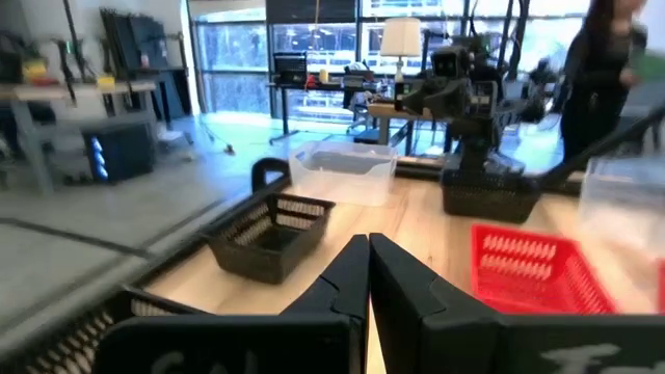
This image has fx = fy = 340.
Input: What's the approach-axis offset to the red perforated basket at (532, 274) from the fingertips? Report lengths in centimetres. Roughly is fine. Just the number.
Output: 25
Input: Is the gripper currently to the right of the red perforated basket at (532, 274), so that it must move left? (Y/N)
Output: N
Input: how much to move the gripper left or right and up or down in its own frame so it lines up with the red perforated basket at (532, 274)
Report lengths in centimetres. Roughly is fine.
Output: right by 23 / down by 18
